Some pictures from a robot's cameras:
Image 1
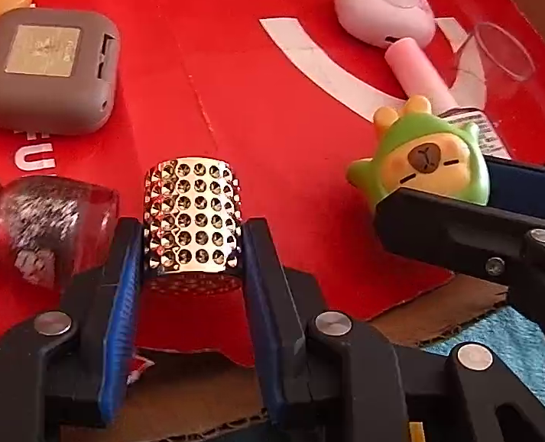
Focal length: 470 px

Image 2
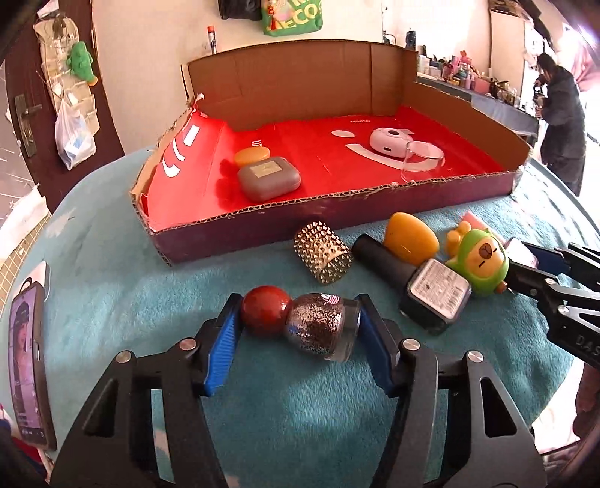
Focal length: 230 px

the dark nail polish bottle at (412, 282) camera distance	109mm
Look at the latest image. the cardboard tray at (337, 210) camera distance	138mm
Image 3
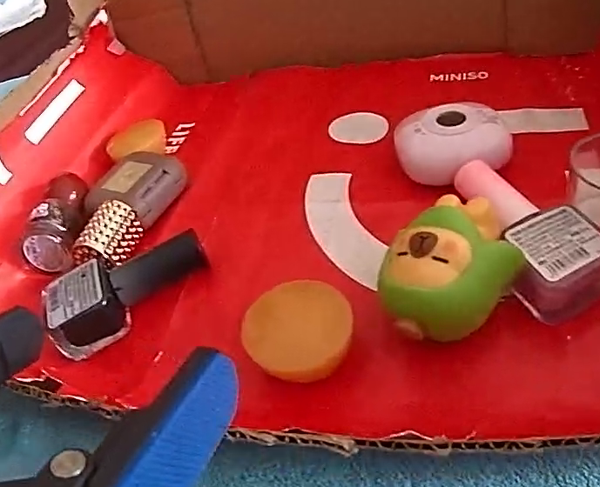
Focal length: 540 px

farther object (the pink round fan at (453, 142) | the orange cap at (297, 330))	the pink round fan
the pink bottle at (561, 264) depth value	156mm
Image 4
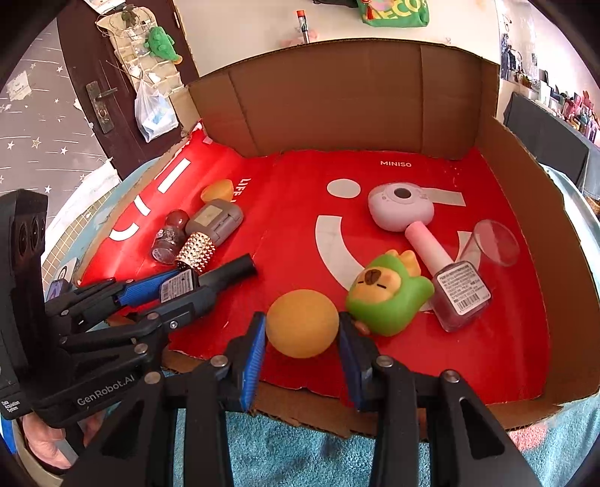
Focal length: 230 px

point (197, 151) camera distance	259mm
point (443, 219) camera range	167mm
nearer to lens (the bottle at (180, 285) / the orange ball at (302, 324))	the orange ball
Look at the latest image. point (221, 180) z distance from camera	234mm
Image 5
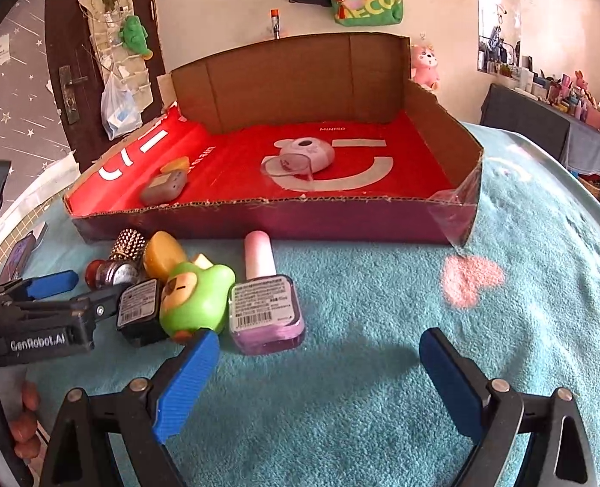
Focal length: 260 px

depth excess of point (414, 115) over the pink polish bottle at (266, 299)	131mm
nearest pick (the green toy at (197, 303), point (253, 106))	the green toy at (197, 303)
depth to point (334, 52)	282mm
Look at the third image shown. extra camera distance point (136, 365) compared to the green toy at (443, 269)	45mm
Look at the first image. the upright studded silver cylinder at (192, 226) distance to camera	109mm
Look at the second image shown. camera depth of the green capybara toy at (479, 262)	101mm
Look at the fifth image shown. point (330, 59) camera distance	291mm
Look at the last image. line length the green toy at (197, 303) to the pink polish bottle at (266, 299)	33mm
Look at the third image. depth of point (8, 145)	283mm
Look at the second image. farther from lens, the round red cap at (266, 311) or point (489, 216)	point (489, 216)
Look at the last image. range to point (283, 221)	160mm
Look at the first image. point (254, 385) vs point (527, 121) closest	point (254, 385)
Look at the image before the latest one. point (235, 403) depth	61mm
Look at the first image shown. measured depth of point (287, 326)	84mm
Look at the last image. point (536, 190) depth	199mm
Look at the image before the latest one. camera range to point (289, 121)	238mm
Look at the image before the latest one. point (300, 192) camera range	216mm
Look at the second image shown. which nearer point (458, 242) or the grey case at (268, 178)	point (458, 242)
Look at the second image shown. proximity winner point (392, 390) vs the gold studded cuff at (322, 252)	point (392, 390)
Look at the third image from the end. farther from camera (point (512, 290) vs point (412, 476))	point (512, 290)
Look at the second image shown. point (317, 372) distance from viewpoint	98mm
